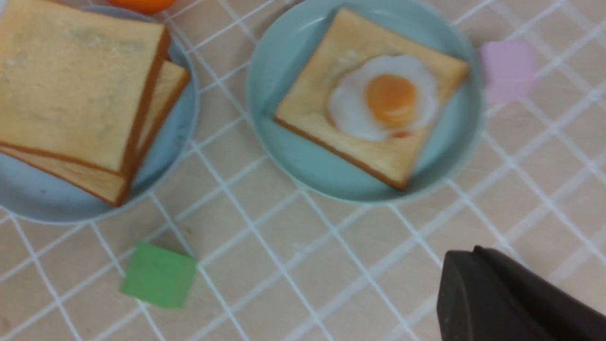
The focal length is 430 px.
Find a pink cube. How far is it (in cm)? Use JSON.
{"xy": [508, 57], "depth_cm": 33.0}
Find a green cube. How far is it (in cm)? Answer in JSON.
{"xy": [161, 273], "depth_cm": 28.5}
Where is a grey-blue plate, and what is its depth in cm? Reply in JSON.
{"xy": [293, 36], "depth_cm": 37.4}
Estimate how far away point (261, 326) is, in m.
0.305
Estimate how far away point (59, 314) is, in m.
0.313
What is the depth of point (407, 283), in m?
0.311
